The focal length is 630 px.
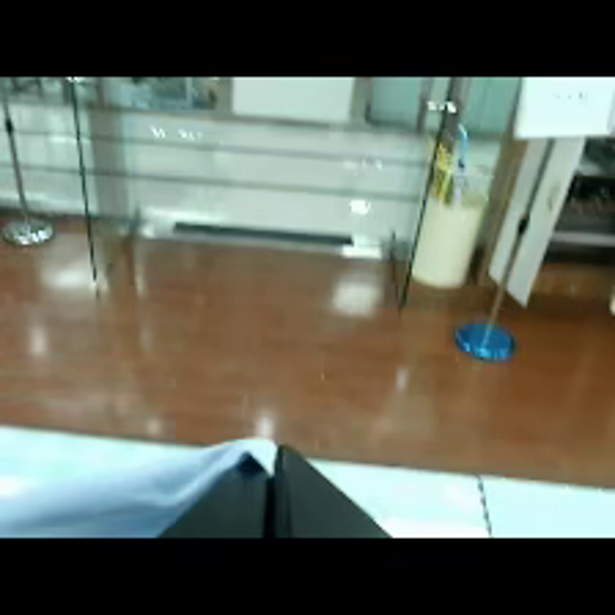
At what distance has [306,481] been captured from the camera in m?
0.163

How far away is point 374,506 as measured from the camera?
0.939 metres

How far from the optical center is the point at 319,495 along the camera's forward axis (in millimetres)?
153

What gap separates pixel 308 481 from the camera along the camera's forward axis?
0.163 meters

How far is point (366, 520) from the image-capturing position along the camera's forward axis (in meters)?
0.140
